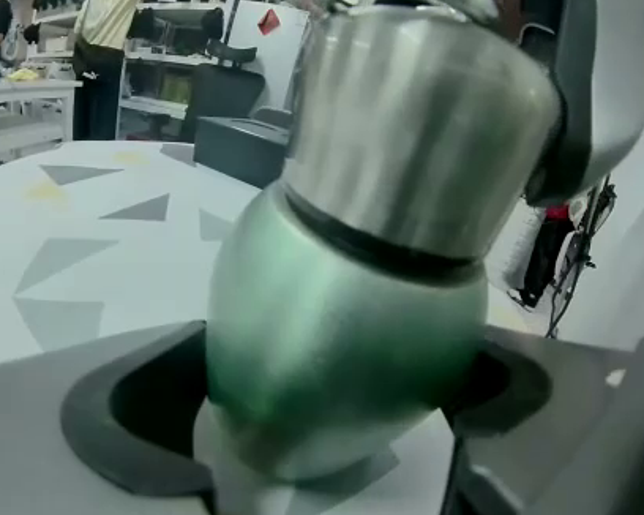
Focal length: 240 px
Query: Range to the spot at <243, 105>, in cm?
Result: Looks like 129 centimeters.
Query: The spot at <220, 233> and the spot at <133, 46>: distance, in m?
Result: My estimate is 2.50 meters.
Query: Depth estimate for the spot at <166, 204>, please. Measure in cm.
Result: The camera is 20 centimeters from the spot at <166, 204>.
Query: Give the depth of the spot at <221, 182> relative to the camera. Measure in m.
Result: Estimated at 0.28 meters.
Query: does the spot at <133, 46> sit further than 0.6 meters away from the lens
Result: Yes
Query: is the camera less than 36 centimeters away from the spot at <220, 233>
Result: Yes
